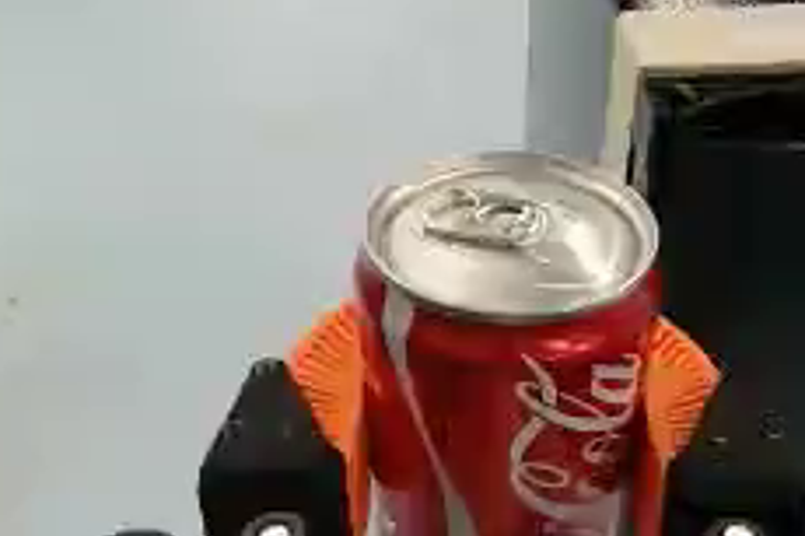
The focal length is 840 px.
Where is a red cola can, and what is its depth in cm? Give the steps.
Location: (505, 271)
Opposite edges: (365, 416), (635, 416)
Size in pixels = 635 - 365 = 270 px
True size ≈ 5.1 cm
Distance = focal length × true size / size in pixels = 840 × 5.1 / 270 = 15.9 cm
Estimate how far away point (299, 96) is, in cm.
167.3
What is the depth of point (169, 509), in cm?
100.6
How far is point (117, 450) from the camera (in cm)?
106.3
